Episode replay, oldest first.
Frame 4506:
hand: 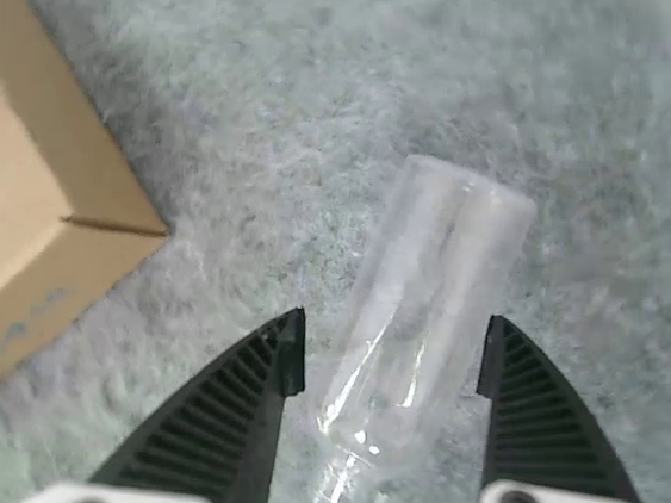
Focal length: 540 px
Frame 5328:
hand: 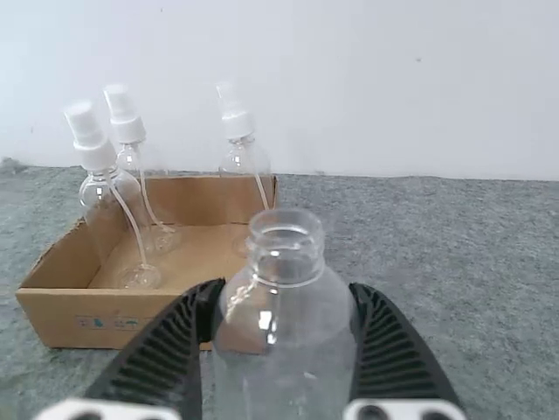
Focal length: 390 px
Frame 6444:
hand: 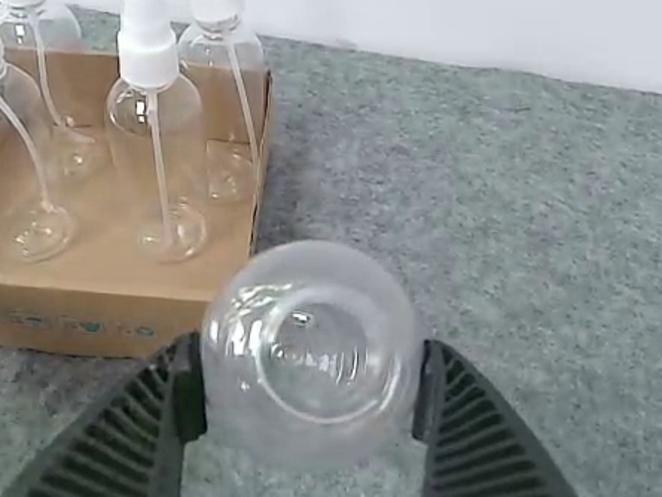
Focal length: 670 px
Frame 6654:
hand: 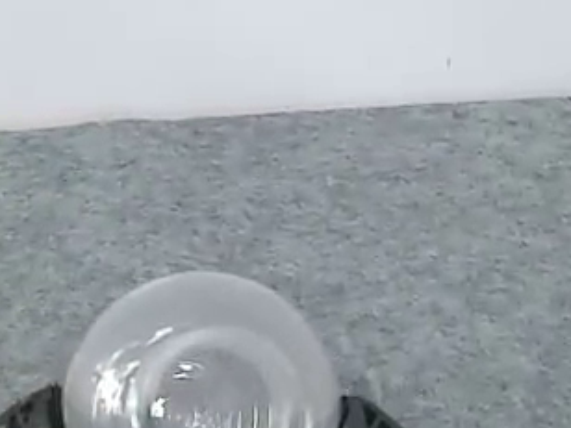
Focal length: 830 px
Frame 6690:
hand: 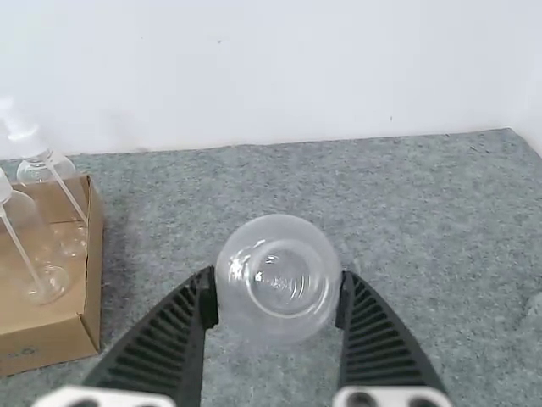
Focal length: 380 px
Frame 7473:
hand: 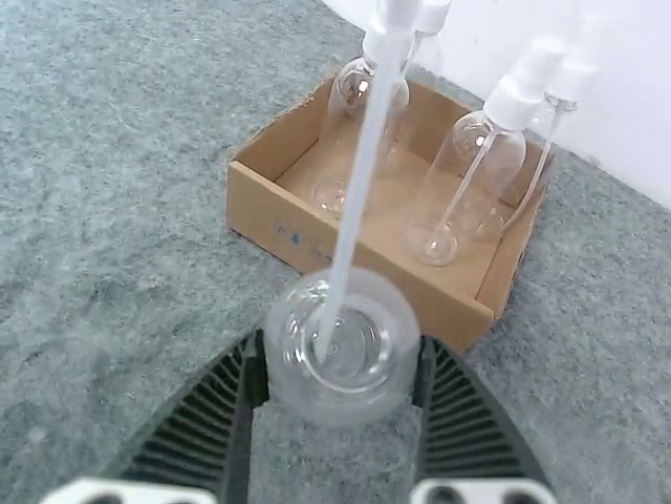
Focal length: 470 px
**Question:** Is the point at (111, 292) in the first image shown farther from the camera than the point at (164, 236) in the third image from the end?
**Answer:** No.

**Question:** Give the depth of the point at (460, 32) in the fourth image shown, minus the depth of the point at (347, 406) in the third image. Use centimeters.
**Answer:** 38.7 cm.

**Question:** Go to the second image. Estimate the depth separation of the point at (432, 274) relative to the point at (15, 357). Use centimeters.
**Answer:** 5.6 cm.

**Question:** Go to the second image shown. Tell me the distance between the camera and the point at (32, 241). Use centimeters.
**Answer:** 38.5 cm.

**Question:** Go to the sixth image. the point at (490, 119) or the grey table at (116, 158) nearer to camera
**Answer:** The point at (490, 119).

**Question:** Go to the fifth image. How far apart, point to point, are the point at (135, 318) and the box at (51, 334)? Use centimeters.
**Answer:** 6.6 cm.

